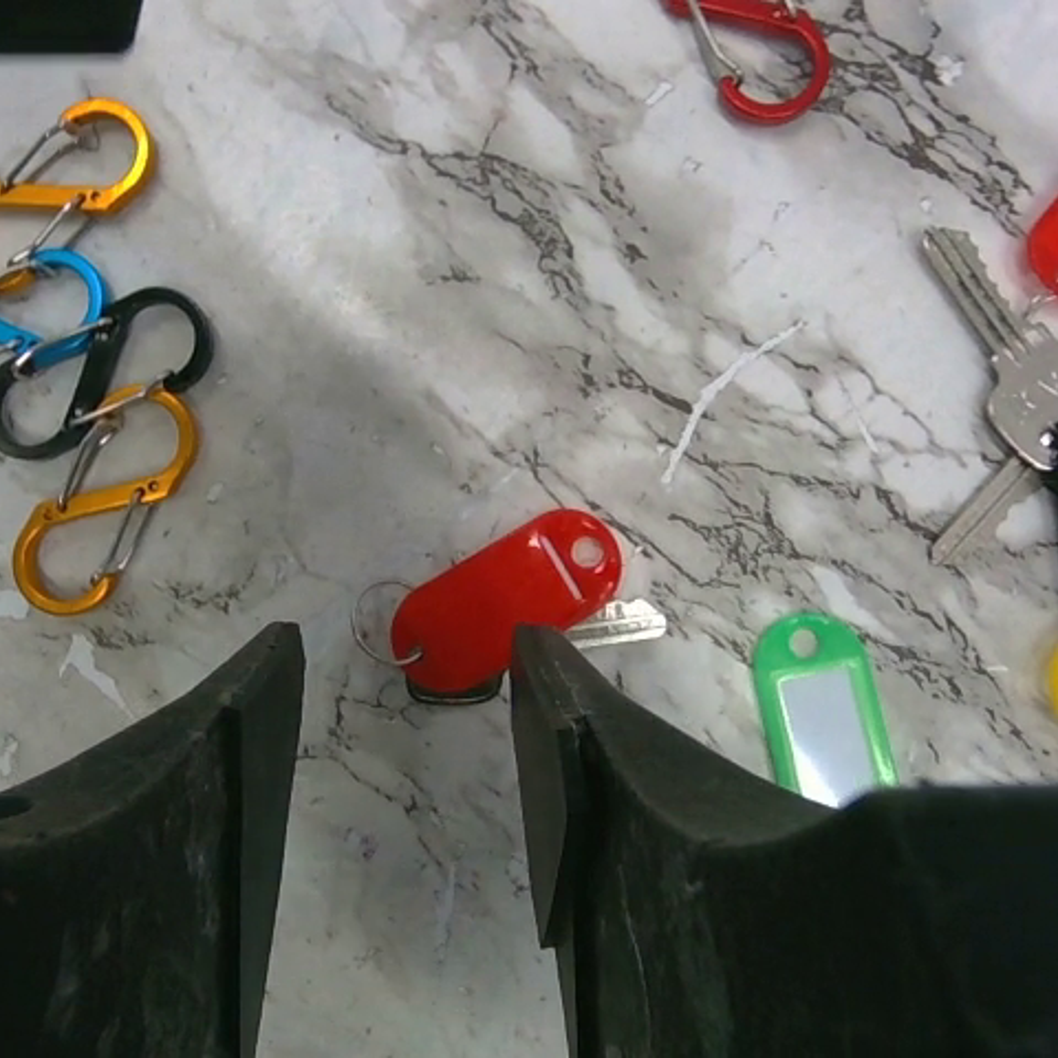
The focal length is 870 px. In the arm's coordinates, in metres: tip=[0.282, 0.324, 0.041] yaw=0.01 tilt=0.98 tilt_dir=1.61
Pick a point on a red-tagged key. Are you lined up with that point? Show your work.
Red-tagged key: at (508, 600)
Going straight down, the gripper lands at: (415, 637)
Offset right in the image ≈ 0.019 m
Offset up in the image ≈ 0.007 m
Image right, in the arm's axes = (cos(yaw), sin(yaw)) = (cos(0.01), sin(0.01)) = (1.000, 0.010)
Image up, in the arm's axes = (-sin(yaw), cos(yaw)) = (-0.010, 1.000)
Move = offset right × image right + offset up × image up = 0.019 × (1.000, 0.010) + 0.007 × (-0.010, 1.000) = (0.019, 0.007) m
New position = tip + move = (0.282, 0.324) + (0.019, 0.007) = (0.301, 0.331) m
Distance to move = √(0.019² + 0.007²) = 0.02025 m
Lined up (within 0.02 m)? 0.02025 ≥ 0.02, so no
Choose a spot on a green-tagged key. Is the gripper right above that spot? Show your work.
Green-tagged key: at (821, 717)
Going straight down, the gripper lands at: (415, 637)
Offset right in the image ≈ 0.079 m
Offset up in the image ≈ -0.017 m
Image right, in the arm's axes = (cos(yaw), sin(yaw)) = (cos(0.01), sin(0.01)) = (1.000, 0.010)
Image up, in the arm's axes = (-sin(yaw), cos(yaw)) = (-0.010, 1.000)
Move = offset right × image right + offset up × image up = 0.079 × (1.000, 0.010) + (-0.017) × (-0.010, 1.000) = (0.079, -0.016) m
New position = tip + move = (0.282, 0.324) + (0.079, -0.016) = (0.361, 0.308) m
Distance to move = √(0.079² + (-0.016)²) = 0.081 m
Lined up (within 0.02 m)? 0.081 ≥ 0.02, so no
